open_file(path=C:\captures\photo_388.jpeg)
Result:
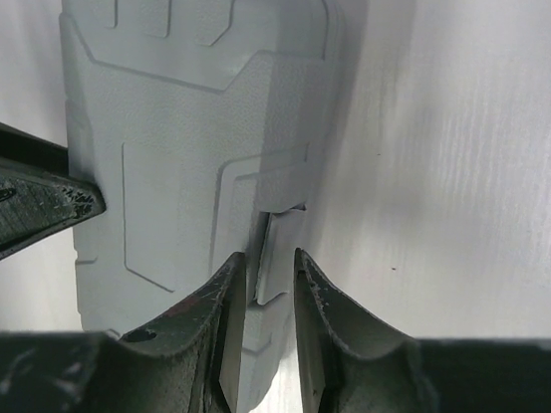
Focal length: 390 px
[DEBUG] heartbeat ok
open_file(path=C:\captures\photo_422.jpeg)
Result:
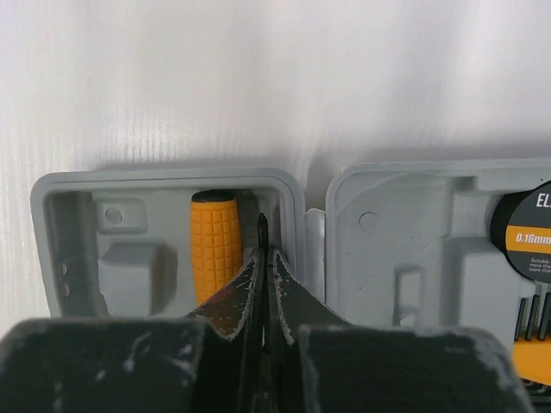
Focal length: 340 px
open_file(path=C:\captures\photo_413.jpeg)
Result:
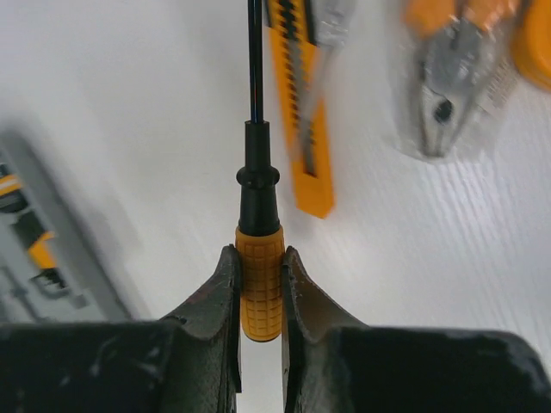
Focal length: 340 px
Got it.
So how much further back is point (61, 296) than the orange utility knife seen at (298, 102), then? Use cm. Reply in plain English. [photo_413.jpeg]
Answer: About 6.8 cm.
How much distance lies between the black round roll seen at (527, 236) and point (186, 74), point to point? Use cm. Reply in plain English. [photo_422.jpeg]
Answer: Roughly 16.2 cm.
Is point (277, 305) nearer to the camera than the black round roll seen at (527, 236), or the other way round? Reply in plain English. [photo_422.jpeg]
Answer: Point (277, 305) is nearer the lens.
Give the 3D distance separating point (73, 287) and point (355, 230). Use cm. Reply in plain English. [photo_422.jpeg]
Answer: Straight line: 14.2 cm.
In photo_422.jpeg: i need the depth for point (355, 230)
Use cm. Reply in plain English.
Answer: It's roughly 15.4 cm from the lens.
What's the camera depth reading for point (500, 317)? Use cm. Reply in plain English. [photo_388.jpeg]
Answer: 15.7 cm from the camera.
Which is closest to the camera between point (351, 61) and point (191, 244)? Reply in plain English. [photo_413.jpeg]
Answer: Point (351, 61) sits closer.
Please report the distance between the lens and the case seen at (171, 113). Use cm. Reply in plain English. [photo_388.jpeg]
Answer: About 14.9 cm.
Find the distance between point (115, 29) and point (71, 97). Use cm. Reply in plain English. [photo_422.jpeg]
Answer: Estimated: 3.8 cm.
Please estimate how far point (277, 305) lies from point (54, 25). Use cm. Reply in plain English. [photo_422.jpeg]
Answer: Approximately 16.0 cm.
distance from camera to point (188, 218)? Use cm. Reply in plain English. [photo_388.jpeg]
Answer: It's about 16.1 cm away.
